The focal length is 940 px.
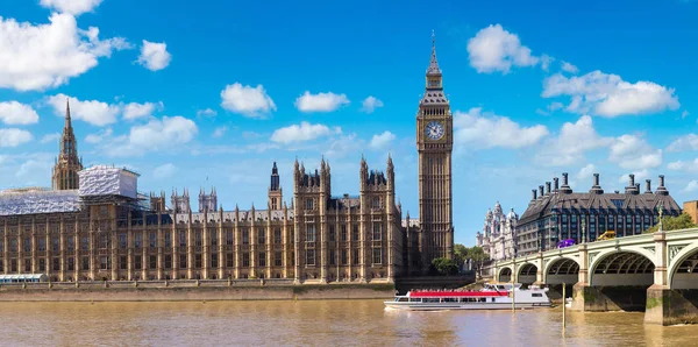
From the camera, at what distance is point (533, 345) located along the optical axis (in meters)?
67.4

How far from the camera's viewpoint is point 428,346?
68.0 meters

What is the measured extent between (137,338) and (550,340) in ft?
109

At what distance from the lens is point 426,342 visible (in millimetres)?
70250

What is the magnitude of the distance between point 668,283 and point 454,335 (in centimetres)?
1712

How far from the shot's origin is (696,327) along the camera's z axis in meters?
71.1

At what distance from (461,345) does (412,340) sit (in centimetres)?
449

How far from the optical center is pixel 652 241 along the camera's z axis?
76.2 meters

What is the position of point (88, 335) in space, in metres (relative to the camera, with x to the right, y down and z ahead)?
(-22.01, 13.74, 79.31)

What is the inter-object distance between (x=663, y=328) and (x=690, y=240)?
7.24 m

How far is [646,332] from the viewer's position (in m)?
71.4

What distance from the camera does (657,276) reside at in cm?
7356

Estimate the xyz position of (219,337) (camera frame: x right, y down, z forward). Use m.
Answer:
(-10.64, 13.41, 76.88)

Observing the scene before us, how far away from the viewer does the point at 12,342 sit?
245ft

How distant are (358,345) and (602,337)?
18564 millimetres

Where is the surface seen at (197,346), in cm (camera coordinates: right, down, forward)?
(-1142, 1300, 7050)

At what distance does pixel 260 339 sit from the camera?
244ft

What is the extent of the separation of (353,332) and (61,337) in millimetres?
24547
